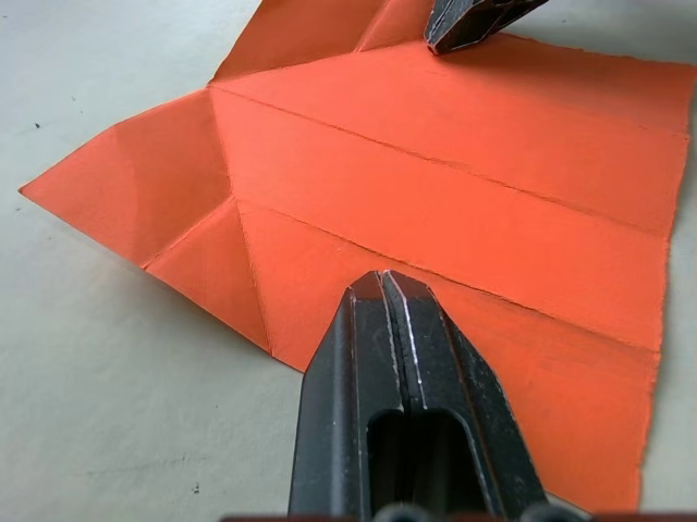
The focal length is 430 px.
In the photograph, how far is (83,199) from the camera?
110 mm

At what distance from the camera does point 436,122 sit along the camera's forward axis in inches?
5.24

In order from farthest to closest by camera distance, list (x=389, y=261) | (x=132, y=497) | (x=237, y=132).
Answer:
(x=237, y=132) > (x=389, y=261) > (x=132, y=497)

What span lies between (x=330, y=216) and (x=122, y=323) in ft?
0.187

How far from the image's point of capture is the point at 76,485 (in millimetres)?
83

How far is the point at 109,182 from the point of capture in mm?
113

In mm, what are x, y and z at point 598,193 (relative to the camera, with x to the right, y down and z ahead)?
(70, -19, 119)

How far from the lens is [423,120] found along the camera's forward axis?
0.134m

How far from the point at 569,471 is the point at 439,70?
0.122 meters

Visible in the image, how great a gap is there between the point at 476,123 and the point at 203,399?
0.359ft

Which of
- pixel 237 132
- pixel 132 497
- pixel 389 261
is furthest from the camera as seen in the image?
pixel 237 132

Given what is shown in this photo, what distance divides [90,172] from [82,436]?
0.067 m

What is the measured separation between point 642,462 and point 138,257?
0.116 meters

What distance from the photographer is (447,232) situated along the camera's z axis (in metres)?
0.111

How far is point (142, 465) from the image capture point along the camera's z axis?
0.281 feet

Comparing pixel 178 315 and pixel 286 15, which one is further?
pixel 286 15

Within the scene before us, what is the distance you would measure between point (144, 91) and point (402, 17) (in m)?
0.090

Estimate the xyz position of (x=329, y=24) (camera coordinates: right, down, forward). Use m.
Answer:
(-0.006, -0.080, 0.144)

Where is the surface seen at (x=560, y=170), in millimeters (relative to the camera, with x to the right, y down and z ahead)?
(61, -26, 123)

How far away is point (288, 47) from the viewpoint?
0.147 meters

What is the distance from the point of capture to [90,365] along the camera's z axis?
96mm

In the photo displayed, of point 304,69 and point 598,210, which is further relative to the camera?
point 304,69
